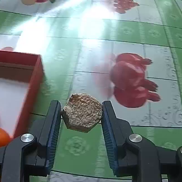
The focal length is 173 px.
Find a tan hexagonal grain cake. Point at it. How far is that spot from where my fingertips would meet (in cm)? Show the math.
Where the fingertips would meet: at (79, 110), depth ≈ 13.1 cm
Tan hexagonal grain cake: at (82, 112), depth ≈ 11.0 cm
Ahead = object depth - fingertip depth = 11.0 - 13.1 = -2.1 cm
Right of the fingertips ≈ 0.2 cm
Down from the fingertips ≈ -0.4 cm
Distance = sqrt(ahead^2 + right^2 + down^2) = sqrt((-2.1)^2 + 0.2^2 + (-0.4)^2) = 2.1 cm
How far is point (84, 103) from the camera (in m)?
0.114
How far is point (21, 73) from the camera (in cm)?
22.1
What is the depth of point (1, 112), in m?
0.181
